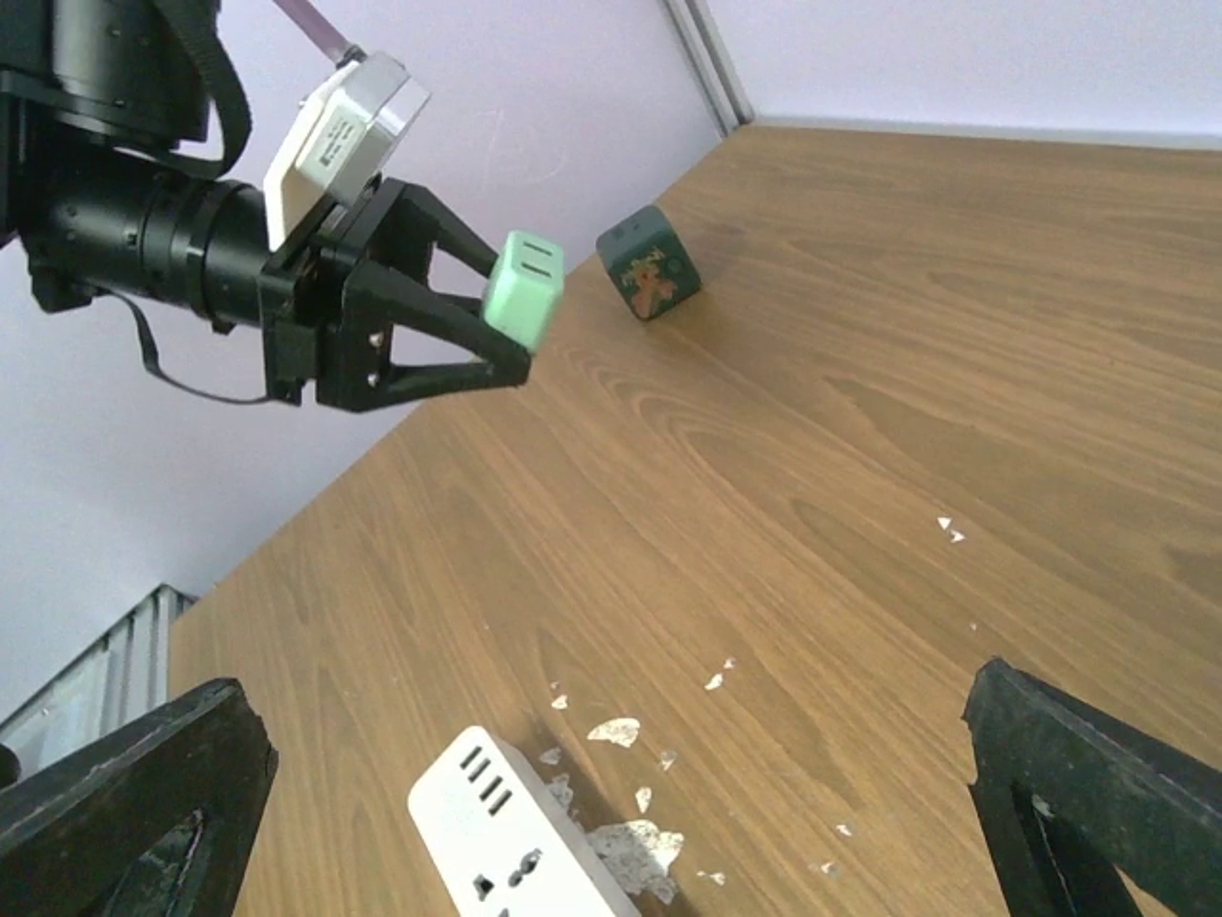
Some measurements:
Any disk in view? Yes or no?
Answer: No
